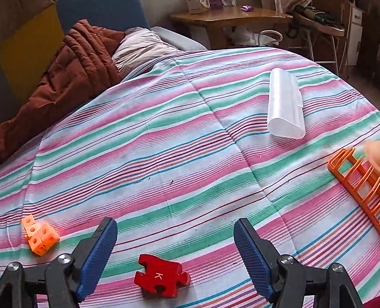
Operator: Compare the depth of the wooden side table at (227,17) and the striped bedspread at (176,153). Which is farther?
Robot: wooden side table
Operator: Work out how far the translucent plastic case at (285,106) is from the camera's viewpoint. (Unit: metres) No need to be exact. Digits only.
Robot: 0.23
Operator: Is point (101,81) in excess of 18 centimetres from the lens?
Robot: Yes
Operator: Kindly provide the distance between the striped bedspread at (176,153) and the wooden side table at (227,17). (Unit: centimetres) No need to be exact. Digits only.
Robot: 76
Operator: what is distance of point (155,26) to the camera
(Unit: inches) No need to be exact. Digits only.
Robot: 38
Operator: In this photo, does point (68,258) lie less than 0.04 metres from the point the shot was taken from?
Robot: No
